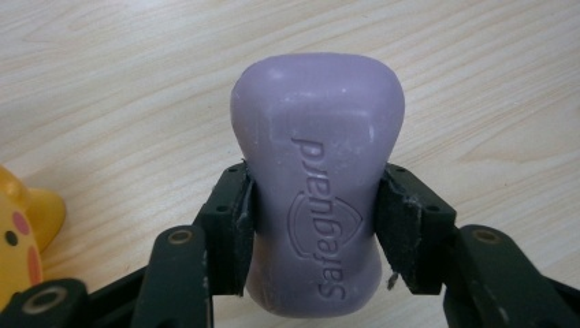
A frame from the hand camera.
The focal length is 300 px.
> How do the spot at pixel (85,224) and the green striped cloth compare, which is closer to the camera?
I can't see the green striped cloth here.
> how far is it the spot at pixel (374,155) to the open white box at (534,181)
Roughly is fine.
I don't see any open white box in this image.
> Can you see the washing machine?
no
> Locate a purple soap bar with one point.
(318,198)
